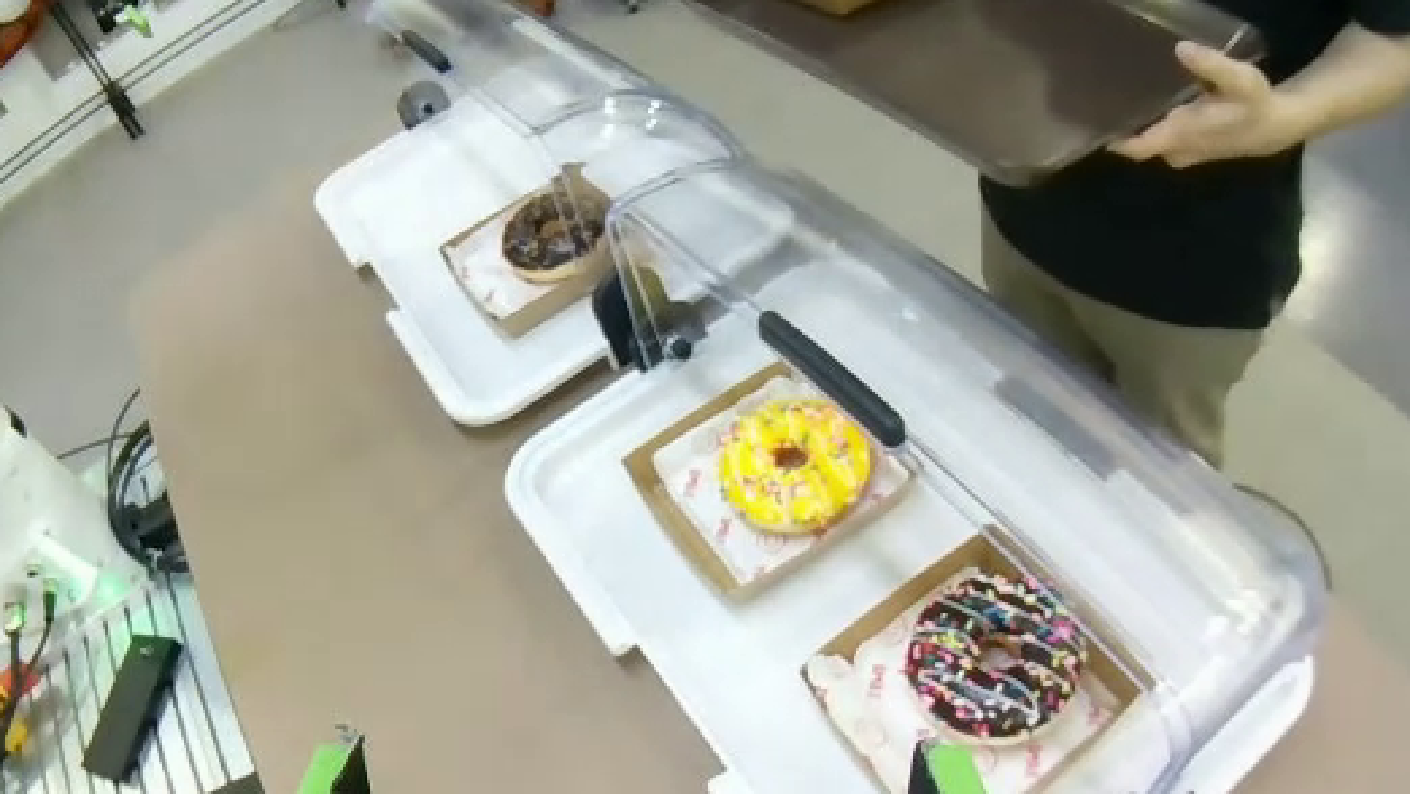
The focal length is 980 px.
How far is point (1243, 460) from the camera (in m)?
1.407
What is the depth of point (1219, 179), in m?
0.585
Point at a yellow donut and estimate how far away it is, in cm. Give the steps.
Position in the image: (795, 463)
Opposite edges: (719, 467), (871, 467)
Size in the image = 871 - 719 = 152 px
True size: about 9.3 cm
Distance = focal length * true size / size in the image = 980 * 9.3 / 152 = 60.0 cm
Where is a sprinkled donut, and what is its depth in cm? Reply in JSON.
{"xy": [995, 652], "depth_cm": 46.7}
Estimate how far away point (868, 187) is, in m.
2.035
